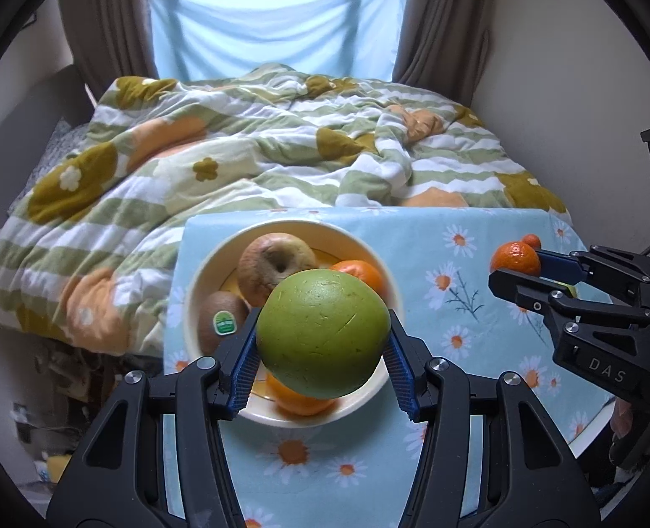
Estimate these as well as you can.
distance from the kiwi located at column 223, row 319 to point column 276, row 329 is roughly 13.2 cm
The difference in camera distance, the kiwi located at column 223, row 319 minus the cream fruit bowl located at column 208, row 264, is -3.4 cm.
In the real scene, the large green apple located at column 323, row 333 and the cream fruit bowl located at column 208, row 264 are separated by 18.9 cm, point to point.
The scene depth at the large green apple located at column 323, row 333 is 8.5 cm.
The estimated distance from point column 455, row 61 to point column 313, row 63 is 77.7 cm.
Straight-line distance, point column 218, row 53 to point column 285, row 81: 53.5 cm.
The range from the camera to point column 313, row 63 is 106.6 cm.
